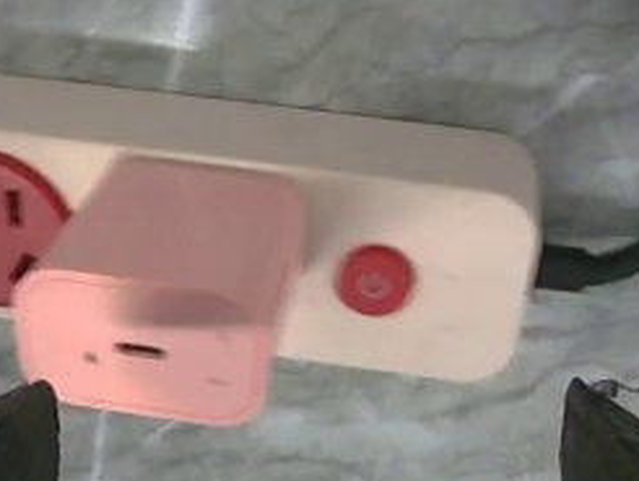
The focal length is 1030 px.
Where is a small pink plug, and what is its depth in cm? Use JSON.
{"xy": [149, 313], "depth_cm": 16.6}
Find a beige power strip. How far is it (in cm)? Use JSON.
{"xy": [437, 196], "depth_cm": 19.8}
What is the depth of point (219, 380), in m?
0.170
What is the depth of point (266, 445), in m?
0.273
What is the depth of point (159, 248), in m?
0.174
